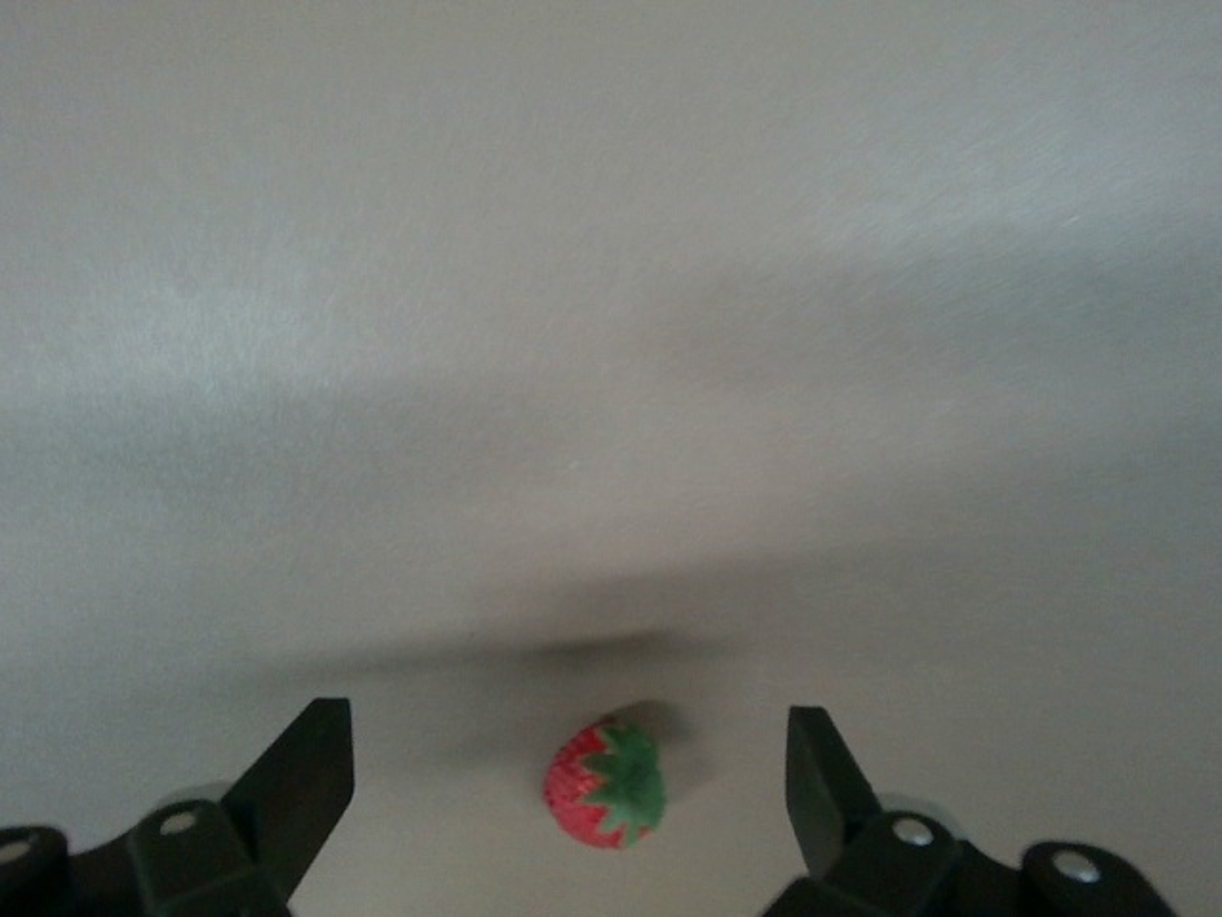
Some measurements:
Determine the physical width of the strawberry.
1.2 in.
